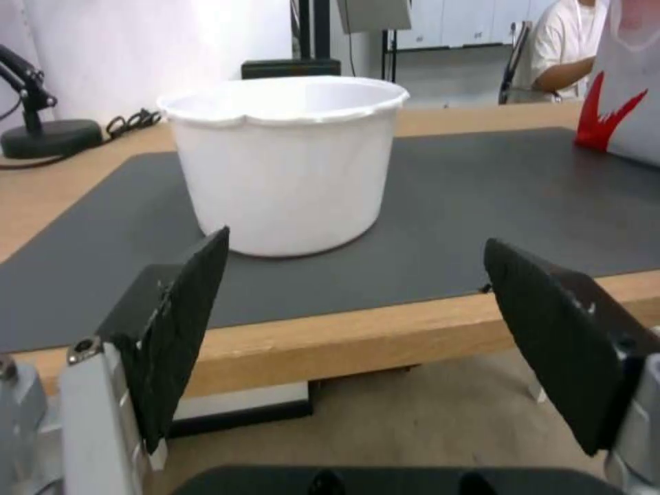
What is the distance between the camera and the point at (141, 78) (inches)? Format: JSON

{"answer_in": 29.1}

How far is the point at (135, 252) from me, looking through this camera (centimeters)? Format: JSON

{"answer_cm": 29.7}

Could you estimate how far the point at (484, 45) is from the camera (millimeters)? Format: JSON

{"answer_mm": 2838}

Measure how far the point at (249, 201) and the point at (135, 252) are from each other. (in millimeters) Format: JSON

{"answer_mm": 122}

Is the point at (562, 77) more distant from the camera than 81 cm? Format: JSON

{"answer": true}

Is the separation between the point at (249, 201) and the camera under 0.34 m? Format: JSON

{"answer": true}

